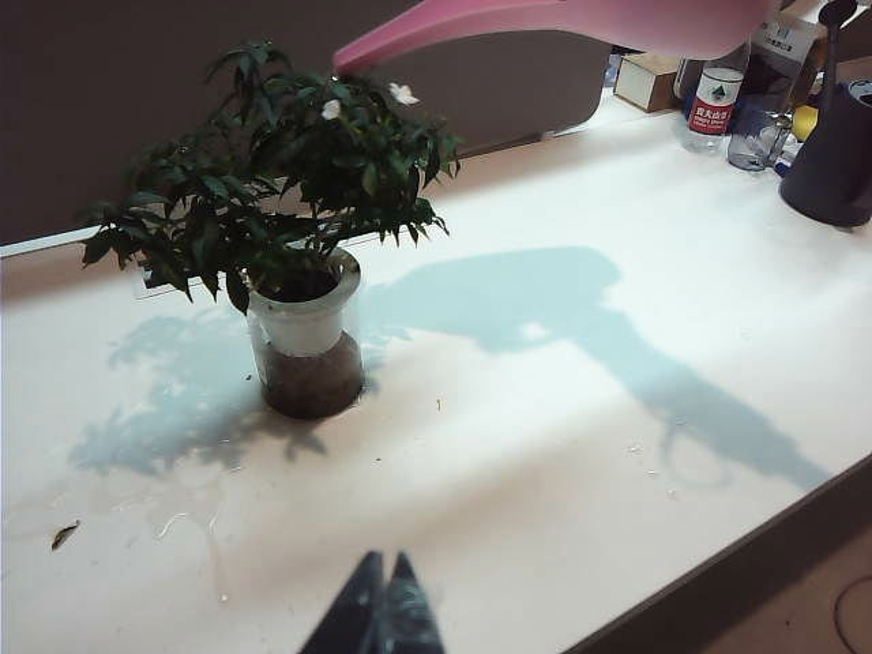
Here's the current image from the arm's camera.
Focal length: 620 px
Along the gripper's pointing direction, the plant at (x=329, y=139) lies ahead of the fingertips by 34.8 centimeters.
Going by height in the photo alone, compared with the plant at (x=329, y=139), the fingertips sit lower.
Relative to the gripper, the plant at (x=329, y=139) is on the left.
